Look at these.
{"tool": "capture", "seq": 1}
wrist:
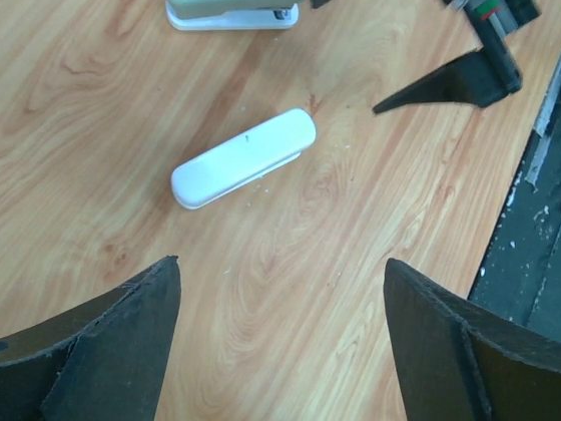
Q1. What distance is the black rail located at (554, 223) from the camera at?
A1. 415 millimeters

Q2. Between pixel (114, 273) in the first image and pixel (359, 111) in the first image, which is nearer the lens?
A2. Pixel (114, 273) in the first image

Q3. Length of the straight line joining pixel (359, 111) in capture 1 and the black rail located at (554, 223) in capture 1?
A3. 225 millimeters

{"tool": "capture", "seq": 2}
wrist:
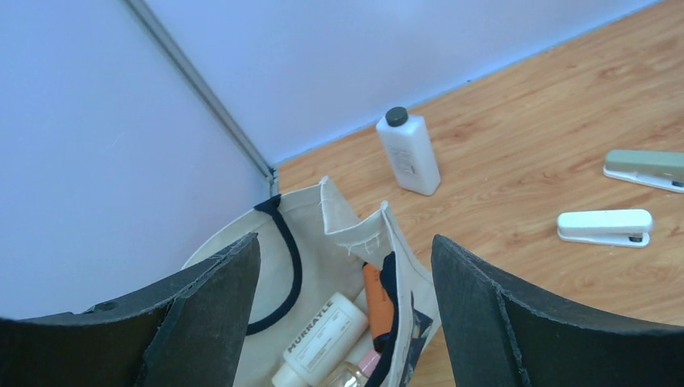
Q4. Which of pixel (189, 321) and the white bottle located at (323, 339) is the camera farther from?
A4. The white bottle located at (323, 339)

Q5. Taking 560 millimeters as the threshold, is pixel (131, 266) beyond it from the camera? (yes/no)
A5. No

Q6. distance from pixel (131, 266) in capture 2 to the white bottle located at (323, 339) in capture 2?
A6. 260 millimeters

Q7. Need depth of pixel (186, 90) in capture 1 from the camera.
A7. 333 millimeters

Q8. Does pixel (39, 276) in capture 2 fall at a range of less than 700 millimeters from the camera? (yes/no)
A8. Yes

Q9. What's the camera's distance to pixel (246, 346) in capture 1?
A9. 319 millimeters

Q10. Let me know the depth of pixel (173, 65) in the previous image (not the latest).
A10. 333 millimeters

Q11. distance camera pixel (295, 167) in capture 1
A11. 350 millimeters

